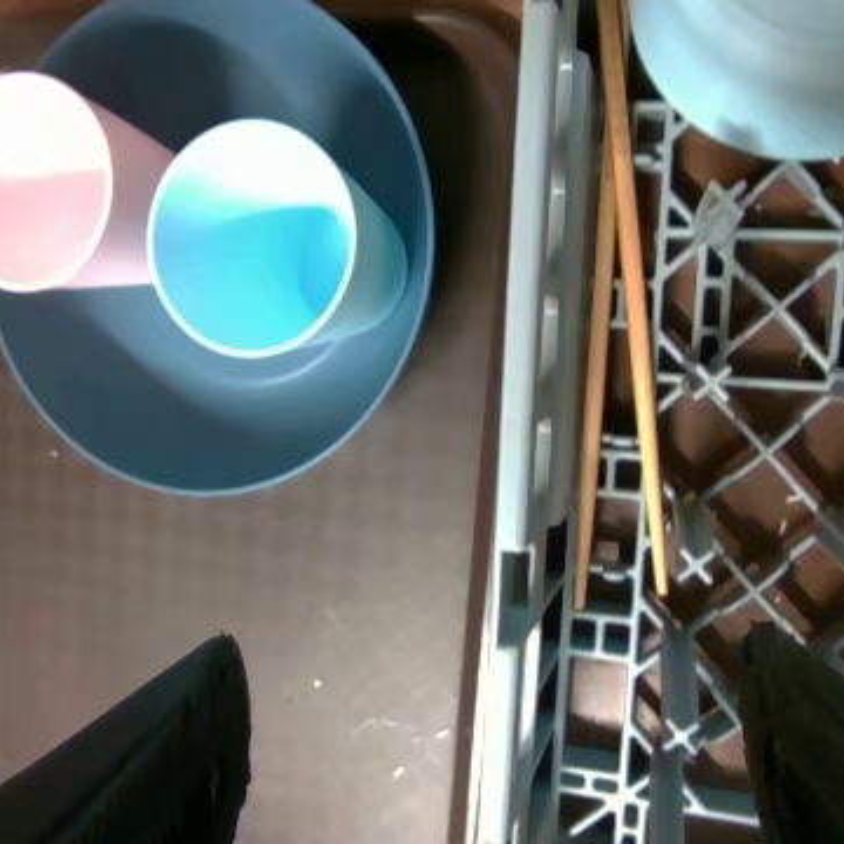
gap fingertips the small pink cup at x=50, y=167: 266 mm.
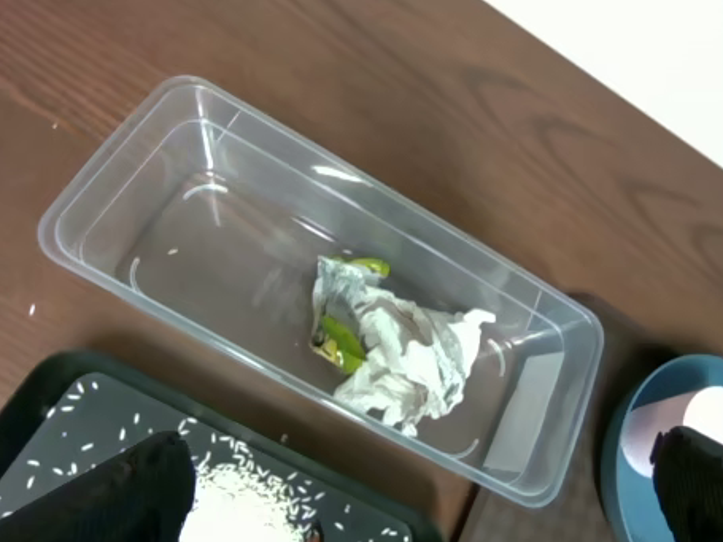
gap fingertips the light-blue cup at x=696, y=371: 423 mm.
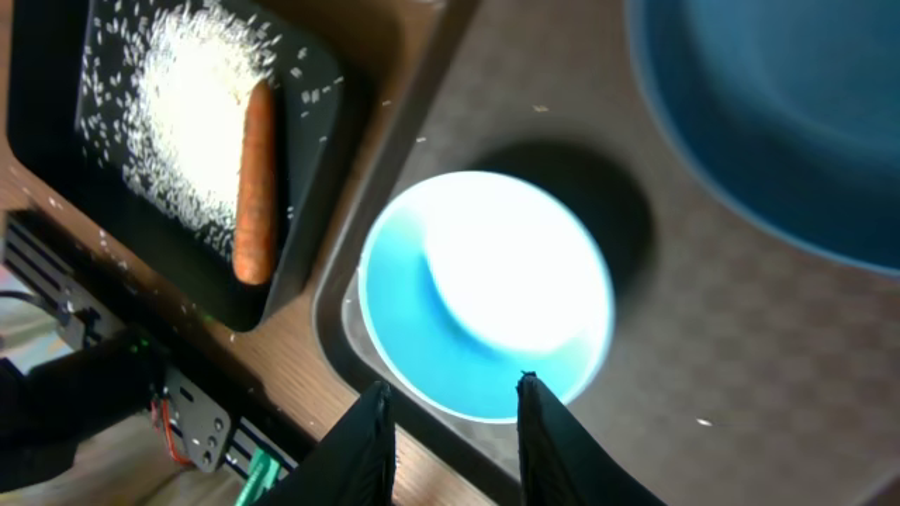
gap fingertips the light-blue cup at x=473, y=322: 170 mm.
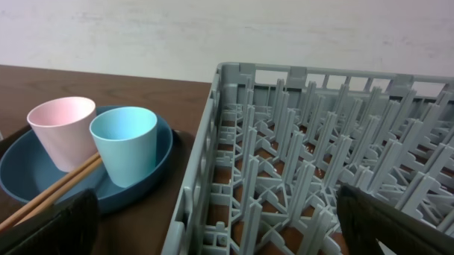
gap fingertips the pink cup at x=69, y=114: 308 mm.
